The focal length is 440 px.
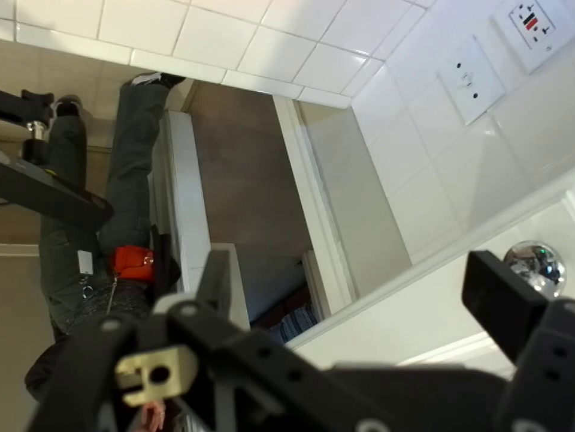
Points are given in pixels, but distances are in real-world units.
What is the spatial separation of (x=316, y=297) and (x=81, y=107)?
2.945 metres

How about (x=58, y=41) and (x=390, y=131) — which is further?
(x=390, y=131)

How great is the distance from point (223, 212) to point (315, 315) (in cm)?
178.1

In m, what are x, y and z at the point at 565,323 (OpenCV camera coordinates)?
(0.069, 0.027, 0.112)

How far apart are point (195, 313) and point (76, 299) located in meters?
1.686

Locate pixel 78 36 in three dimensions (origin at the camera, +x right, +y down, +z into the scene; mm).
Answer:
(-306, -262, 631)

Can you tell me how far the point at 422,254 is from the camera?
2.394 feet

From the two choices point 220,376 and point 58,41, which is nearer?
point 220,376

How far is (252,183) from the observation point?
2.929m

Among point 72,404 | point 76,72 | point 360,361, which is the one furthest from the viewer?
point 76,72

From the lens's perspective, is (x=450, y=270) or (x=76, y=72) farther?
(x=76, y=72)

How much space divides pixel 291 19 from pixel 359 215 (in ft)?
1.247

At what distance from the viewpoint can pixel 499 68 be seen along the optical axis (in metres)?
0.629

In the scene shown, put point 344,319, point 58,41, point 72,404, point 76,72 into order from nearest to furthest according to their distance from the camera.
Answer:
point 72,404
point 344,319
point 58,41
point 76,72

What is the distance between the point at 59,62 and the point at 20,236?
154.1 centimetres

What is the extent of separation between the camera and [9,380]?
2481mm

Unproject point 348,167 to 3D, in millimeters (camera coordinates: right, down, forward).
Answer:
(125, -99, 906)

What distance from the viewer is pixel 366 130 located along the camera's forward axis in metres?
0.868

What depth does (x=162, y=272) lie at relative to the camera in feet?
5.677

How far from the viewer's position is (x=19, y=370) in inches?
99.57

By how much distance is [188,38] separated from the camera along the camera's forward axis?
68.1 centimetres

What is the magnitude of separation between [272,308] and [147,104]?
3665 millimetres

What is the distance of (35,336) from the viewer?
104.90 inches
